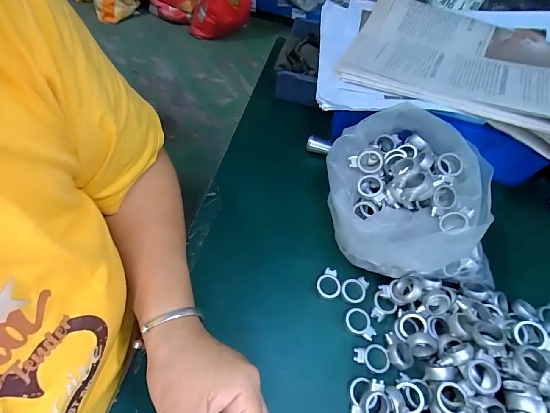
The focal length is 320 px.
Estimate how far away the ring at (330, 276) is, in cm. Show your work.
Endpoints: (328, 267), (328, 299)
True size ≈ 3.4 cm
Size in the image = 299 - 267 = 32 px
Depth = focal length · true size / size in the image = 320 · 3.4 / 32 = 34.0 cm
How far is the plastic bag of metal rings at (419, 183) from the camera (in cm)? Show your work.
Endpoints: (402, 103), (402, 276)
True size ≈ 18.6 cm
Size in the image = 276 - 103 = 173 px
Depth = focal length · true size / size in the image = 320 · 18.6 / 173 = 34.4 cm
